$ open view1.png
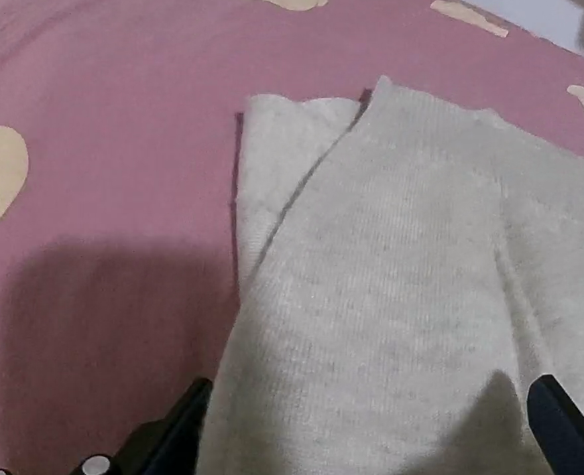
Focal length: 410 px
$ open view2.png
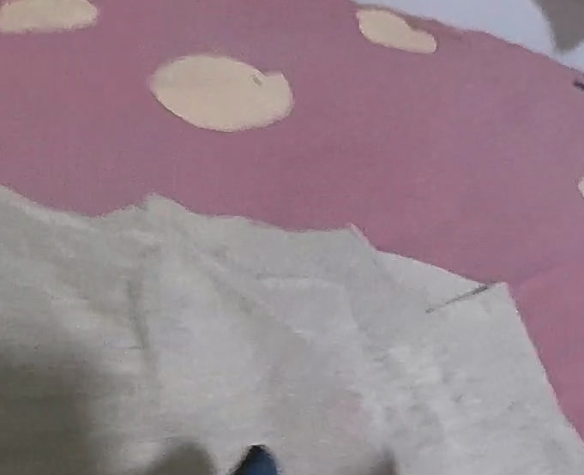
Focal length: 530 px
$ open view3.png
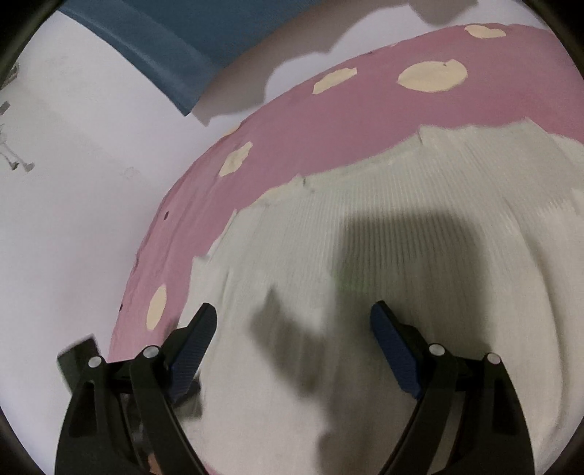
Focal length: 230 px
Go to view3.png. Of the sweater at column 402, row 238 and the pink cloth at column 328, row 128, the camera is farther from the pink cloth.
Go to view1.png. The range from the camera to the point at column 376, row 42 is 0.31 m.
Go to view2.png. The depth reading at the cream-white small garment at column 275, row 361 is 0.22 m.
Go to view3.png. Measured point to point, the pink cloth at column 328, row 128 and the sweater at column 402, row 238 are 0.20 m apart.
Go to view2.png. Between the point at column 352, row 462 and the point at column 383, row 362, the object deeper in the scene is the point at column 383, row 362.
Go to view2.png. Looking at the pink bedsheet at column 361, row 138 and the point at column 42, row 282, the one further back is the pink bedsheet at column 361, row 138.
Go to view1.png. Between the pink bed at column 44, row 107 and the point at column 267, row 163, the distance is 0.14 m.
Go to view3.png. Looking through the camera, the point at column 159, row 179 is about 0.94 m away.
